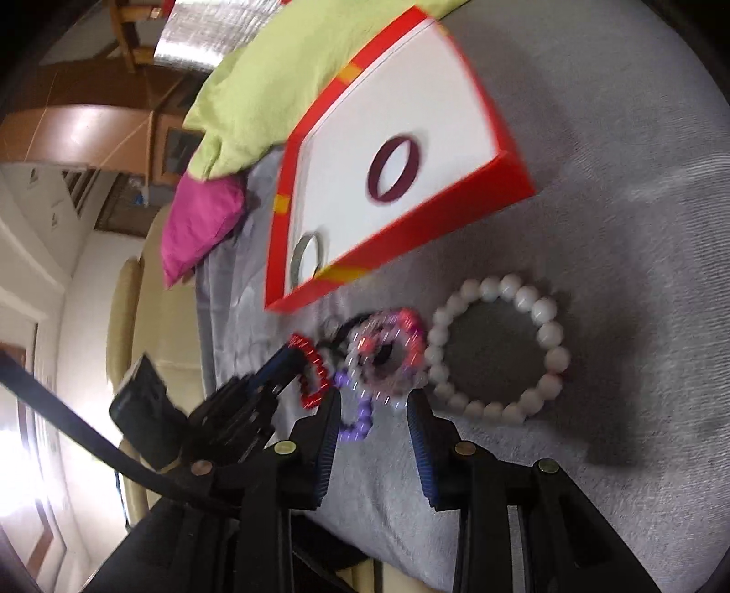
Question: How much depth separates the spot at pixel 467,321 from the spot at pixel 215,195? Answer in centimeters. Leave out the unit.
Answer: 38.3

Question: Depth to the spot at pixel 469,289, please. Answer in centimeters. Leave out the unit.
Answer: 11.6

Question: Which sits further from the lens, the spot at pixel 276,309 or the spot at pixel 546,439?
Answer: spot at pixel 276,309

Question: Say whether the spot at pixel 393,383 is located less than 7 centimeters from the camera that shot this.
Answer: no

Question: How far off is the spot at pixel 575,442 from whoever took this picture? Answer in centimeters. Leave out the unit.
Answer: 7.5

